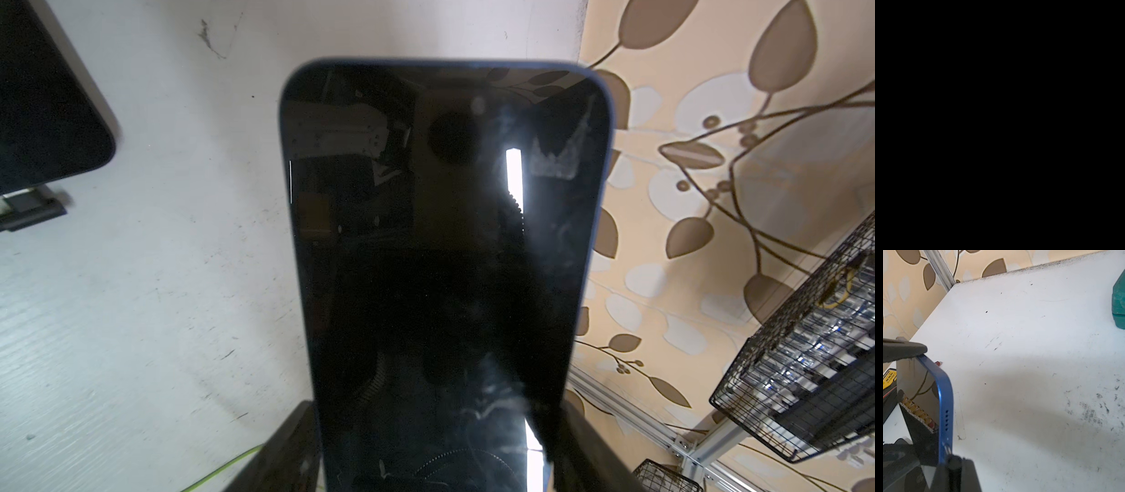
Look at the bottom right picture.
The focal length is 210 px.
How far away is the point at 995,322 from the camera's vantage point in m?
0.479

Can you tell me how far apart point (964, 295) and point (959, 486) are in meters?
0.608

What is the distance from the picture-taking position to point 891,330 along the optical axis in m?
0.594

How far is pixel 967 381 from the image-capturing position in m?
0.394

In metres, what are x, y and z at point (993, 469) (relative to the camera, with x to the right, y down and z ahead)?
(-0.015, 0.114, 0.280)

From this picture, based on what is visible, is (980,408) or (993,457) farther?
(980,408)

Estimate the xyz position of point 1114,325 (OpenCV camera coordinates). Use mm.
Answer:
(156, -65, 360)

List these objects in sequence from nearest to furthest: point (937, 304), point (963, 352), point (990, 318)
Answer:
point (963, 352), point (990, 318), point (937, 304)

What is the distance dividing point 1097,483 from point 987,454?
0.122 meters

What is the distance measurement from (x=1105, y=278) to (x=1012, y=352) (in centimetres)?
21.2

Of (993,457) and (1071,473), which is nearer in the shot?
(1071,473)

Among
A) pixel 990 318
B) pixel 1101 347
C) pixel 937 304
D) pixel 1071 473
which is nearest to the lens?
pixel 1071 473

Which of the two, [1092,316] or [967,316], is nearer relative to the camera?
[1092,316]

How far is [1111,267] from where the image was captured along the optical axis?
449 mm

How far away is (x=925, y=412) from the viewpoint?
0.417 ft

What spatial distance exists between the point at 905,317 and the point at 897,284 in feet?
0.329

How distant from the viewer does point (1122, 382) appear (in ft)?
0.990

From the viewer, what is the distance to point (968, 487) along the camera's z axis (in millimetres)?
80

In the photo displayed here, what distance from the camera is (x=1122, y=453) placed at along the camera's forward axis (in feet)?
0.835

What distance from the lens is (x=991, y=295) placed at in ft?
1.858

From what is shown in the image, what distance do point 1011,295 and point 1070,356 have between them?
0.243 m

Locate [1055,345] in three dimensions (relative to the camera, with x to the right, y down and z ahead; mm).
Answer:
(78, -40, 374)

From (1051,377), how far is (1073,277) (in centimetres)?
24.6
